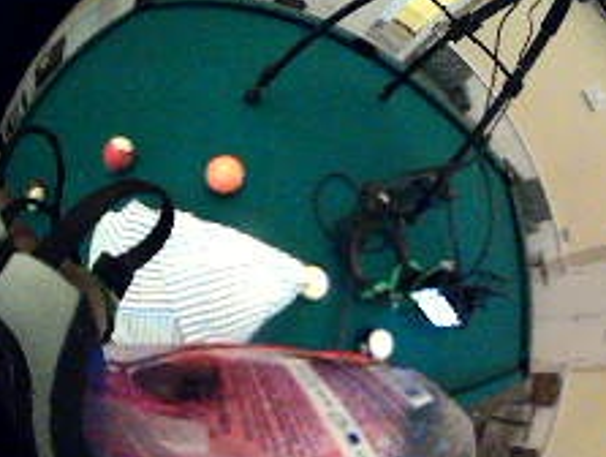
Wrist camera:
What's the camera's distance to the point at 186,224 (cm)?
27.1 centimeters
Less than 20 centimeters from the camera: is that where the point at 216,137 is?
no
Kindly provide the distance between the point at 224,295 and the point at 341,142. Give it in cm.
39.9 centimeters
